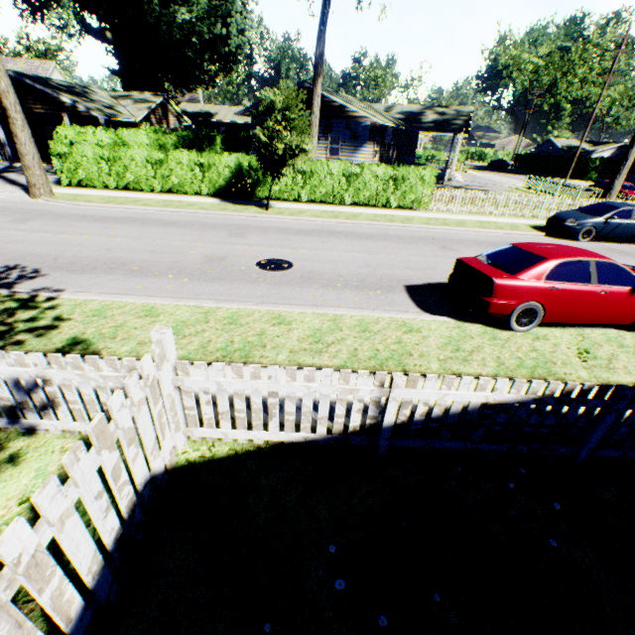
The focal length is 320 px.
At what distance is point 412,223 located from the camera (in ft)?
49.4

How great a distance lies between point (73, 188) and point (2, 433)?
18.7 m

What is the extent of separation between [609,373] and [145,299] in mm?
9238

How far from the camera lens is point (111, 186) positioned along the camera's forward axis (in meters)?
19.2

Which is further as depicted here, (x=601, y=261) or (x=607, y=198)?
(x=607, y=198)

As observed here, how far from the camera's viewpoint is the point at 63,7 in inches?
1055

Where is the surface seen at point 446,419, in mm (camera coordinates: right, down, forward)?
(1537, 1207, 3770)

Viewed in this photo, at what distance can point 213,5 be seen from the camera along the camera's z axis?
3206cm

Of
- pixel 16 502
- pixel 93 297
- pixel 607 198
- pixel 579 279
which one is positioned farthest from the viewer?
pixel 607 198

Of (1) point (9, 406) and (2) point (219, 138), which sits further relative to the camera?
(2) point (219, 138)

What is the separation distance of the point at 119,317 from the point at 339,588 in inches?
231

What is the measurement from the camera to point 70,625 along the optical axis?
6.89 ft

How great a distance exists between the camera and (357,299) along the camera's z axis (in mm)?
7930

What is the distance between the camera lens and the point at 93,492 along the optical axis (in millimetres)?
2252

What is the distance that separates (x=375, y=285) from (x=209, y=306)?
14.4 feet

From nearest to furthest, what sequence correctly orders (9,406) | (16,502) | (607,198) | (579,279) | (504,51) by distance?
(16,502), (9,406), (579,279), (607,198), (504,51)

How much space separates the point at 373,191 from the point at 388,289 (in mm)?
11015

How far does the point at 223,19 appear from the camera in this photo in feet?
115

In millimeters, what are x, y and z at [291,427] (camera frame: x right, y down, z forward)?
(-320, 1333, 3859)

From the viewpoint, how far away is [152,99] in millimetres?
28797

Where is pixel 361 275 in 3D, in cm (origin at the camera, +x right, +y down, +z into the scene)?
(129, -123, 929)

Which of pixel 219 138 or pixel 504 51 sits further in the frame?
pixel 504 51

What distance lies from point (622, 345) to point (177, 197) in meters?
18.6
